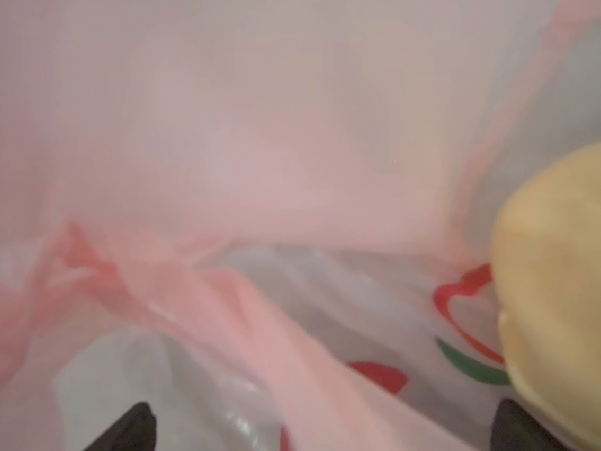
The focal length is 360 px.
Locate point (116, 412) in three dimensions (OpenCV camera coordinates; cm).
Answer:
(-9.4, 9.0, 19.3)

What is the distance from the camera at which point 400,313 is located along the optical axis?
139 mm

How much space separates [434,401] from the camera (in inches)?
4.92

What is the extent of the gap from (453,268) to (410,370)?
0.04 meters

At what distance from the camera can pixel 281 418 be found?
0.481 ft

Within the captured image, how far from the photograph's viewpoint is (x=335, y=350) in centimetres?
14.9

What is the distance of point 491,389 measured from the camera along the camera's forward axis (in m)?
0.12

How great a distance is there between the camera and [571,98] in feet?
0.43

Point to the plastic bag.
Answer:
(209,122)

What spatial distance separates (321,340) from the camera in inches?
6.02

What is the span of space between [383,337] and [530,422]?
0.07 metres

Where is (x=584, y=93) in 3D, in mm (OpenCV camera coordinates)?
(110, -48, 128)

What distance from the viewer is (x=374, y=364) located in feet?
0.46
